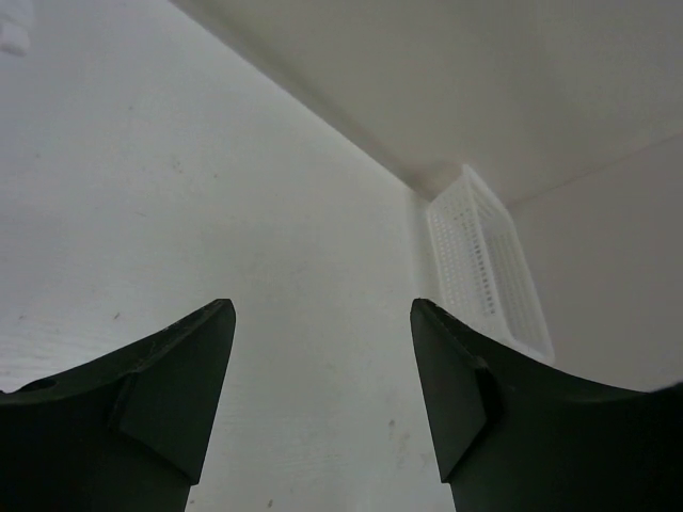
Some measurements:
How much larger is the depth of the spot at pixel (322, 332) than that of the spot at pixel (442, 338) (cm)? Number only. 34.4
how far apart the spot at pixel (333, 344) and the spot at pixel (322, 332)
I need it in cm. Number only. 1.9
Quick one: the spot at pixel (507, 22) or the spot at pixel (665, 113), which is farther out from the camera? spot at pixel (665, 113)
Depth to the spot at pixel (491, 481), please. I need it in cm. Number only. 7.5
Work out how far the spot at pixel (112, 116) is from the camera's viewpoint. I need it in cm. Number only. 34.1
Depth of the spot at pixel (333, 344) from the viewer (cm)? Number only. 45.6
